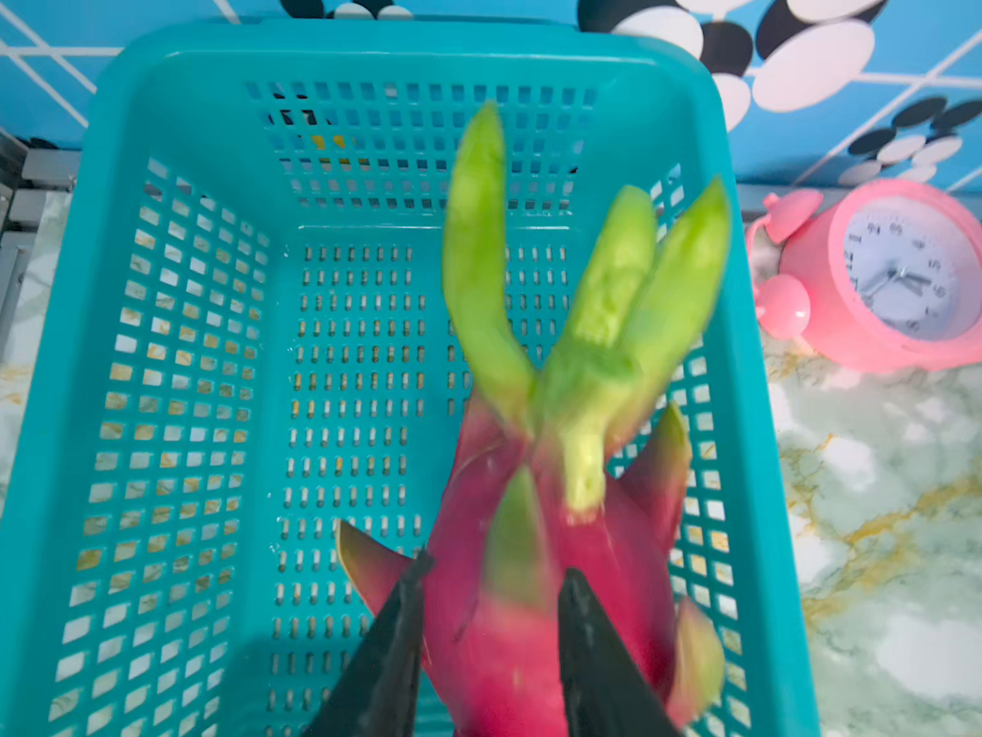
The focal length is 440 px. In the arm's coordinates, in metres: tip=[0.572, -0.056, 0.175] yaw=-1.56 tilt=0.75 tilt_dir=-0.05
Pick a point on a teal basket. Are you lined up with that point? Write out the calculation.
Teal basket: at (252, 379)
Where the gripper would land if lowered vertically: (465, 523)
Gap right in the image ≈ -0.122 m
Gap up in the image ≈ 0.073 m
Image right, in the arm's axes = (cos(yaw), sin(yaw)) = (cos(-1.56), sin(-1.56)) = (0.011, -1.000)
Image up, in the arm's axes = (-sin(yaw), cos(yaw)) = (1.000, 0.011)
Move = gap right × image right + gap up × image up = -0.122 × (0.011, -1.000) + 0.073 × (1.000, 0.011) = (0.072, 0.123) m
New position = tip + move = (0.572, -0.056) + (0.072, 0.123) = (0.644, 0.067) m
Distance to move = √(0.072² + 0.123²) = 0.143 m
Lined up (within 0.02 m)? 0.143 ≥ 0.02, so no
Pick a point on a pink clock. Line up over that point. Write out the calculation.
Pink clock: at (888, 281)
Where the gripper would land if lowered vertically: (465, 523)
Gap right in the image ≈ 0.247 m
Gap up in the image ≈ 0.126 m
Image right, in the arm's axes = (cos(yaw), sin(yaw)) = (cos(-1.56), sin(-1.56)) = (0.011, -1.000)
Image up, in the arm's axes = (-sin(yaw), cos(yaw)) = (1.000, 0.011)
Move = gap right × image right + gap up × image up = 0.247 × (0.011, -1.000) + 0.126 × (1.000, 0.011) = (0.129, -0.246) m
New position = tip + move = (0.572, -0.056) + (0.129, -0.246) = (0.701, -0.302) m
Distance to move = √(0.129² + (-0.246)²) = 0.278 m
Already lined up (within 0.02 m)? 0.278 ≥ 0.02, so no
